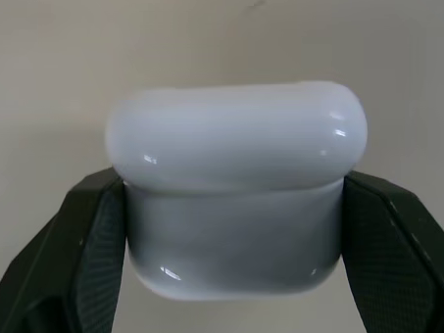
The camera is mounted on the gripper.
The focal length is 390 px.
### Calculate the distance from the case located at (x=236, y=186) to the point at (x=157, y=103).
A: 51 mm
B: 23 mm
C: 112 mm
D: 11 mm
B

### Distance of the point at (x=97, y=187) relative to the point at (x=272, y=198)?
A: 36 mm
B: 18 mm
A

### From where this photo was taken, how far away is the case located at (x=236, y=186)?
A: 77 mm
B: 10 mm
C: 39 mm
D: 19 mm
A

